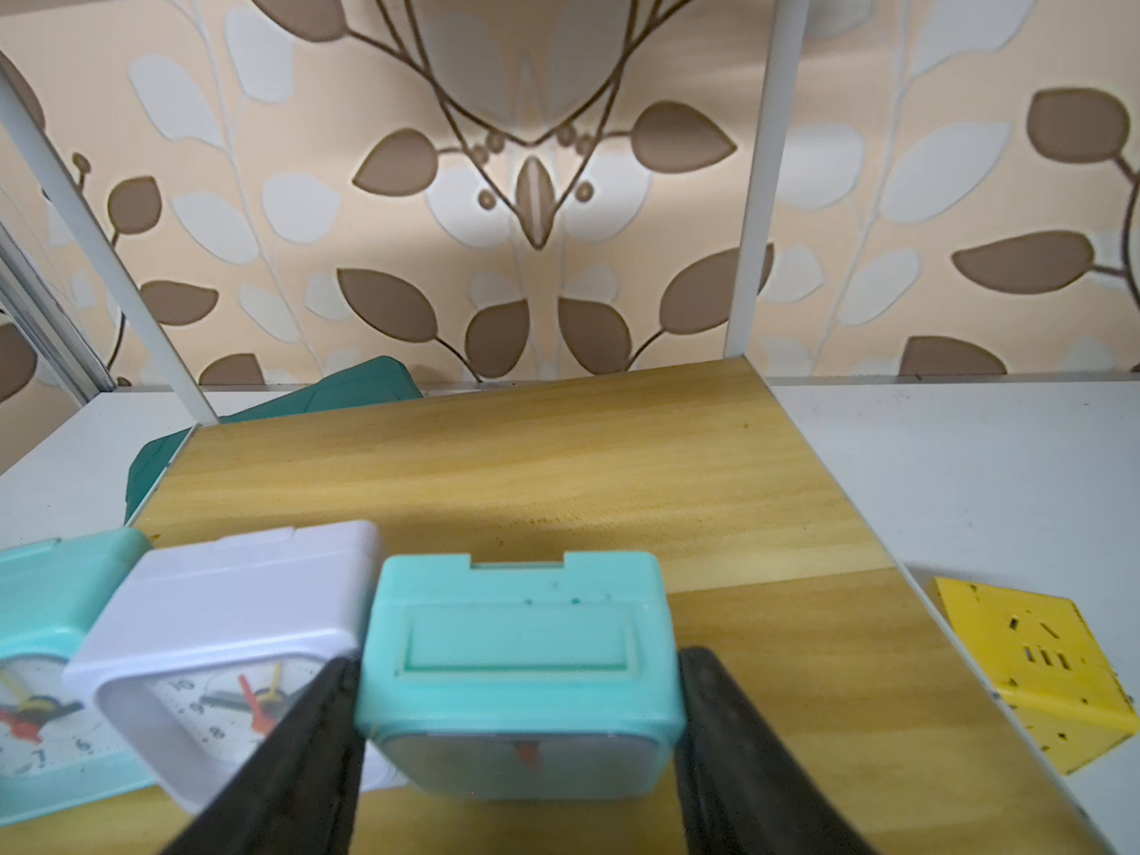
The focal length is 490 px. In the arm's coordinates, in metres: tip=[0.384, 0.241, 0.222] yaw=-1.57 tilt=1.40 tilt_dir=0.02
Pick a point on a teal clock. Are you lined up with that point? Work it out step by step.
Teal clock: pixel (518, 609)
Where the gripper would land, going straight down: (513, 687)
Offset right in the picture ~ 0.003 m
Offset up in the picture ~ 0.008 m
Picture right, in the arm's axes = (cos(yaw), sin(yaw)) = (cos(-1.57), sin(-1.57)) = (0.001, -1.000)
Picture up, in the arm's axes = (-sin(yaw), cos(yaw)) = (1.000, 0.001)
Move = offset right * picture right + offset up * picture up = 0.003 * (0.001, -1.000) + 0.008 * (1.000, 0.001) = (0.008, -0.003) m
Target = tip + move = (0.384, 0.241) + (0.008, -0.003) = (0.392, 0.238) m
Length of the move = sqrt(0.008**2 + (-0.003)**2) = 0.009 m
Lined up (within 0.02 m)? 0.009 < 0.02, so yes
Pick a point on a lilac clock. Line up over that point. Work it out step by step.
Lilac clock: pixel (245, 609)
Where the gripper would land, going straight down: (513, 687)
Offset right in the picture ~ -0.055 m
Offset up in the picture ~ 0.012 m
Picture right, in the arm's axes = (cos(yaw), sin(yaw)) = (cos(-1.57), sin(-1.57)) = (0.001, -1.000)
Picture up, in the arm's axes = (-sin(yaw), cos(yaw)) = (1.000, 0.001)
Move = offset right * picture right + offset up * picture up = -0.055 * (0.001, -1.000) + 0.012 * (1.000, 0.001) = (0.012, 0.055) m
Target = tip + move = (0.384, 0.241) + (0.012, 0.055) = (0.396, 0.296) m
Length of the move = sqrt(0.012**2 + 0.055**2) = 0.056 m
Lined up already (within 0.02 m)? 0.056 >= 0.02, so no
